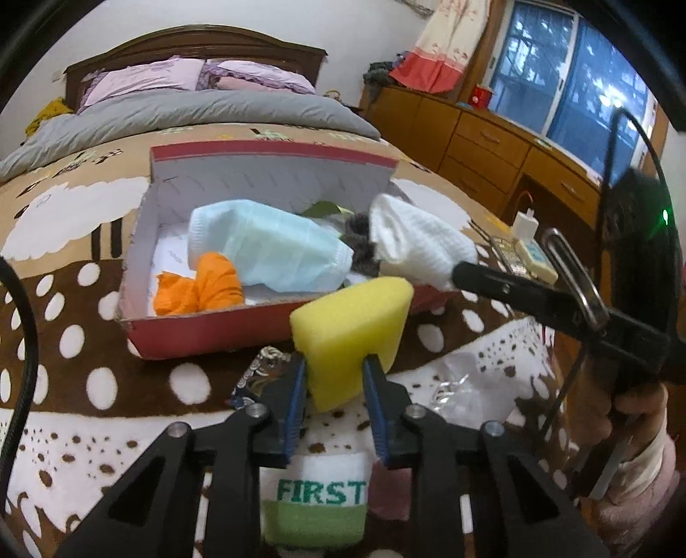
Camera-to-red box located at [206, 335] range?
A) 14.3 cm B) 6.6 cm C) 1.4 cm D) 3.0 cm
A

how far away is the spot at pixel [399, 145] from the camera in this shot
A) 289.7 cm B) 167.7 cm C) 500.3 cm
B

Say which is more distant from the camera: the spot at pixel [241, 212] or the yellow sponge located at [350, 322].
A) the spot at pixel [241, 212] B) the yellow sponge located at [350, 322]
A

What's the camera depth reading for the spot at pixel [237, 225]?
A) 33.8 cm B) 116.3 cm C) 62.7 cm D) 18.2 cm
D

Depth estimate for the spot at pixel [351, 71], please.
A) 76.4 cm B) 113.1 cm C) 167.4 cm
C

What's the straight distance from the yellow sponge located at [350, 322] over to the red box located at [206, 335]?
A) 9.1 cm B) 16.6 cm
A

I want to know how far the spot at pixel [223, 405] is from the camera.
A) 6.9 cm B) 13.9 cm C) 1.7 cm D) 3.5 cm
B

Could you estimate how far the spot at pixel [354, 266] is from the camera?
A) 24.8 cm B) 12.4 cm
A

